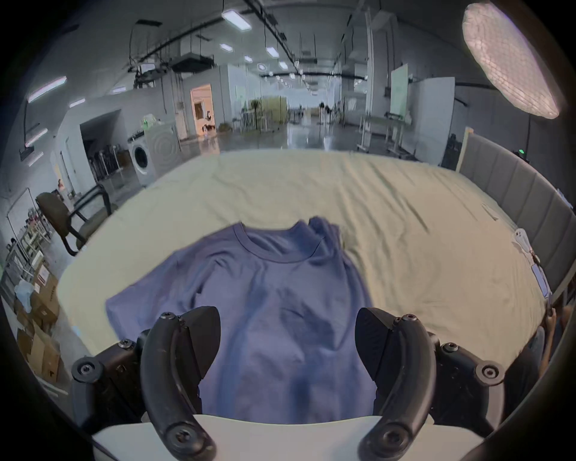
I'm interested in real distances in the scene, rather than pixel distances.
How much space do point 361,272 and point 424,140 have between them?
3.66m

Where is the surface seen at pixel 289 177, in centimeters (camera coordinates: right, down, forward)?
(0.5, -18.5, 57.4)

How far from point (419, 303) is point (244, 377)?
277 millimetres

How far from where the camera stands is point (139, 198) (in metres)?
0.57

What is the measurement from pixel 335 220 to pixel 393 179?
412 mm

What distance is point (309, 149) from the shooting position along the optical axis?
0.89 metres

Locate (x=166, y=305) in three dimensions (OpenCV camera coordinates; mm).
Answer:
(-201, 123, 218)

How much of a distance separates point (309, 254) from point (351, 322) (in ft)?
0.45

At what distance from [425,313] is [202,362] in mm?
297

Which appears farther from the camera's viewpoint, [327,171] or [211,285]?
[327,171]

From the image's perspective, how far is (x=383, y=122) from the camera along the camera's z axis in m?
2.38

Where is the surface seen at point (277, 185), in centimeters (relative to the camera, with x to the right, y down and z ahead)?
(-3.4, -14.3, 52.5)

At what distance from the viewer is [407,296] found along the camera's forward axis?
0.22 metres

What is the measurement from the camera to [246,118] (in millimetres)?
5172

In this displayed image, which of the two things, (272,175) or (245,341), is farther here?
(272,175)

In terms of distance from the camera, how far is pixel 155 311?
20.7cm

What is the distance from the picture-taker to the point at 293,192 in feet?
1.60

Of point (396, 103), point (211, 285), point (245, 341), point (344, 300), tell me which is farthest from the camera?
point (396, 103)

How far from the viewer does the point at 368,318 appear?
89mm

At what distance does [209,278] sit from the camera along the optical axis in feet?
0.87

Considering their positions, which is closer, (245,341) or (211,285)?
(245,341)

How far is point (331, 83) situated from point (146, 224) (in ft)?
24.15

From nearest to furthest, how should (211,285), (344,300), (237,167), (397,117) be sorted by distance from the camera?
(344,300) → (211,285) → (237,167) → (397,117)
